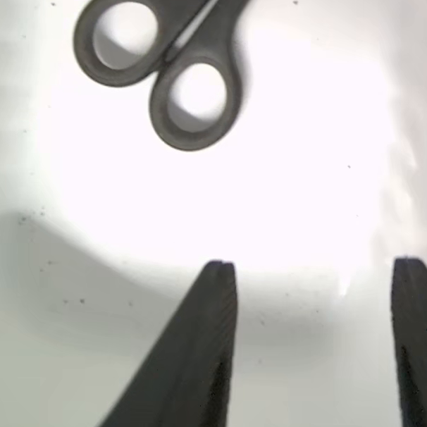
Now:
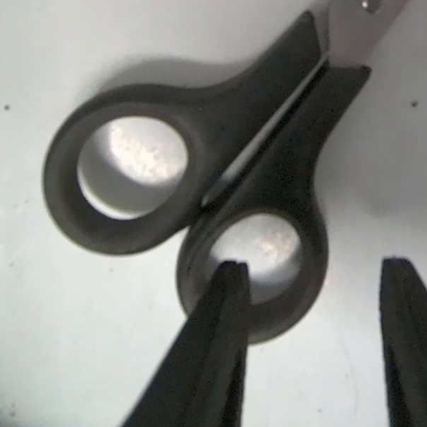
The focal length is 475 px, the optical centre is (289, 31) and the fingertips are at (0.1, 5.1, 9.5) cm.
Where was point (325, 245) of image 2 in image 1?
[240, 88]
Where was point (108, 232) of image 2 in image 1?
[107, 73]
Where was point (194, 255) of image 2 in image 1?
[160, 89]
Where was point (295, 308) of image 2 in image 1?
[220, 126]
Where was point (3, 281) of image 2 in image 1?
[43, 118]
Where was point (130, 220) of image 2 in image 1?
[121, 69]
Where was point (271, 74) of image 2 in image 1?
out of view
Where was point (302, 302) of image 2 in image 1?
[224, 123]
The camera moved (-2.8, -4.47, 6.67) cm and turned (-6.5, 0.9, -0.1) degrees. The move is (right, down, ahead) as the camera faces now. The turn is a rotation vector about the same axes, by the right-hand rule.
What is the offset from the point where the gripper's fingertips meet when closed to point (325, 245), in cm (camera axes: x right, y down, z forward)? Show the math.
Same point in image 1: (240, 88)
Lens distortion: small
Corrected for the turn = (240, 88) rotated by (6.5, -0.9, 0.1) degrees = (233, 34)
Disparity in y = 34 - 245 = -211 px
Pixels from centre = 34 - 31 = 3 px
Depth = (focal length * move down - pixels from centre * move ahead) / disparity = (475 * (-4.47) - 3 * 6.67) / (-211) = (-2123.25 - 20.01) / (-211) = -2143.26 / (-211) = 10.2 cm
Right of the camera: about 0.8 cm
Down from the camera: about 4.3 cm
Offset = (right, down, depth) - fingertips = (0.8, 4.3, 10.2) - (0.1, 5.1, 9.5) = (0.7, -0.8, 0.7) cm
Is that point where the fingertips would close? maybe
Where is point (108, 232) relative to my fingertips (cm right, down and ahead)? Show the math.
Same point in image 1: (107, 73)
Lens distortion: small
Corrected for the turn = (107, 73) rotated by (6.5, -0.9, 0.1) degrees = (99, 19)
Disparity in y = 19 - 232 = -213 px
Pixels from centre = 19 - 31 = -12 px
Depth = (focal length * move down - pixels from centre * move ahead) / disparity = (475 * (-4.47) - (-12) * 6.67) / (-213) = (-2123.25 - (-80.04)) / (-213) = -2043.21 / (-213) = 9.6 cm
Right of the camera: about -3.7 cm
Down from the camera: about 3.8 cm
Offset = (right, down, depth) - fingertips = (-3.7, 3.8, 9.6) - (0.1, 5.1, 9.5) = (-3.8, -1.3, 0.1) cm
Is that point where the fingertips would close? maybe
